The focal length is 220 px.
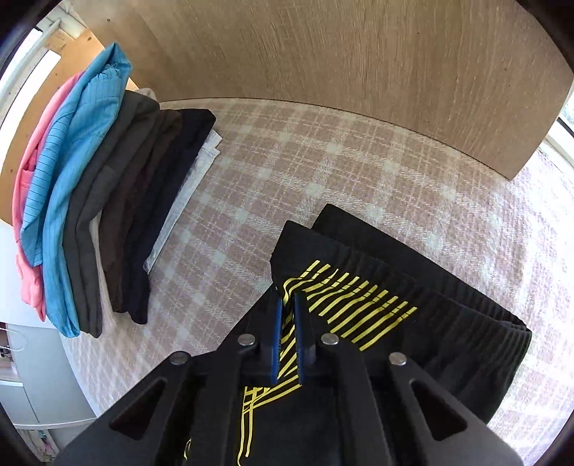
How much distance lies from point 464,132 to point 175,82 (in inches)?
15.80

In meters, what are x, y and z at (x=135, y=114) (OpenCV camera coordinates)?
(-0.159, -0.129, 0.160)

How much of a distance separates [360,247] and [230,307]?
0.410ft

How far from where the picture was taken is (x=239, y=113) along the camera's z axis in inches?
9.67

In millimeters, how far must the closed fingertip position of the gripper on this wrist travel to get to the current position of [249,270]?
73

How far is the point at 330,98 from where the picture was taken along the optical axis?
0.19 meters

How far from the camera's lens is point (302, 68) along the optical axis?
0.17 m

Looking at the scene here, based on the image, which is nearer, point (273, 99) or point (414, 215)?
point (414, 215)

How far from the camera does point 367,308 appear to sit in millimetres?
135

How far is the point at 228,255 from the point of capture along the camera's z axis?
20.2 cm

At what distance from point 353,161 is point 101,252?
0.907ft

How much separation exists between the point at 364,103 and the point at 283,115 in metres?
0.09

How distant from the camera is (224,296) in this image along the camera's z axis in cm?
19.5

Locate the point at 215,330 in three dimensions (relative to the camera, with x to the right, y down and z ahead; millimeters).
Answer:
(-70, 87, 190)

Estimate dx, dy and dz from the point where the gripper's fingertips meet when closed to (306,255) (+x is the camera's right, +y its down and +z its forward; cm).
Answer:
(1.2, -2.5, 3.4)

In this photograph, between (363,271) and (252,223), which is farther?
(252,223)

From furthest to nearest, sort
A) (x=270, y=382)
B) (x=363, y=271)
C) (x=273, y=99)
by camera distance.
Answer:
(x=273, y=99) > (x=363, y=271) > (x=270, y=382)

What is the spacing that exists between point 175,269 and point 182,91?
0.30 meters

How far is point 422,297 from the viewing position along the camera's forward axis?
0.13 m

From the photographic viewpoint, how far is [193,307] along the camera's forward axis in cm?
20.3

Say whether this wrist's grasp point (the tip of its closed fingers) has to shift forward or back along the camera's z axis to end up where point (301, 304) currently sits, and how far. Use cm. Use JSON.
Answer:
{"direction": "back", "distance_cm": 2.5}

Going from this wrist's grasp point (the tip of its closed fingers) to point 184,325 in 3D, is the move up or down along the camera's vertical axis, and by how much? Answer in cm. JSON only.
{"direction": "down", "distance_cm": 5.5}

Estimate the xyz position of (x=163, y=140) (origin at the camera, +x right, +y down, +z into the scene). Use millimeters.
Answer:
(-146, -115, 208)

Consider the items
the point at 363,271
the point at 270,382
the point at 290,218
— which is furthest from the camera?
the point at 290,218

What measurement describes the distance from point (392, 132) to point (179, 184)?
0.757 feet

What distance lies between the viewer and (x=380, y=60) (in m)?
0.12

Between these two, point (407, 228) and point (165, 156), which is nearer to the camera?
point (407, 228)
